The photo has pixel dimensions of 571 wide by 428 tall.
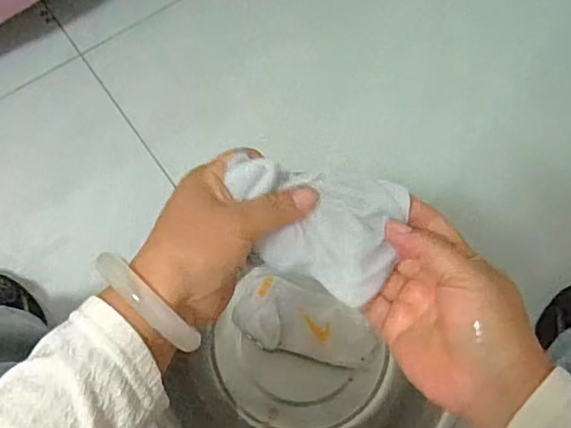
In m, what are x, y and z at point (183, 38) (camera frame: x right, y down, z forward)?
(-0.181, -0.312, 0.992)

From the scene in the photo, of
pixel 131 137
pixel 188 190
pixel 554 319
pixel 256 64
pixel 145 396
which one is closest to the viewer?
pixel 145 396

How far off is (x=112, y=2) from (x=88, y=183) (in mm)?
335

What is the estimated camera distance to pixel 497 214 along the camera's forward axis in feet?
3.053

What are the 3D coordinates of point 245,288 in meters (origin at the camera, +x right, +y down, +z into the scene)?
(-0.057, 0.106, 0.792)

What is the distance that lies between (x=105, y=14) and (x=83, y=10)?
37 millimetres

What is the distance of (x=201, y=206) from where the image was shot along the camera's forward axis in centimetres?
31.8

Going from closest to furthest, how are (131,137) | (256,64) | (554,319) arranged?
(554,319), (131,137), (256,64)

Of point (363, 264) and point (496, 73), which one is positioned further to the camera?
point (496, 73)

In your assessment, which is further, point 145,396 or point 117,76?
point 117,76

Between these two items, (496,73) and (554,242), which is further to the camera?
(496,73)

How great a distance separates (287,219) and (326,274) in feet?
0.136

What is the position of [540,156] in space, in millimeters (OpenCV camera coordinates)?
(433, -97, 944)

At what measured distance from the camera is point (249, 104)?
962 mm

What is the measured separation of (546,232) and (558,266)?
2.32 inches

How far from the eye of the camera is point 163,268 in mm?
298

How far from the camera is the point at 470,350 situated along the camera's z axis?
11.83 inches

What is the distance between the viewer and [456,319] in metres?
0.306

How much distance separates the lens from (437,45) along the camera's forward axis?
1.111 m

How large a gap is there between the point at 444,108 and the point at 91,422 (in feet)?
2.832

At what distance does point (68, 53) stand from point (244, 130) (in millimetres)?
326

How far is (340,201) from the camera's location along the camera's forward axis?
33.5 centimetres

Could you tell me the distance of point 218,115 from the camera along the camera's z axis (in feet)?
3.098
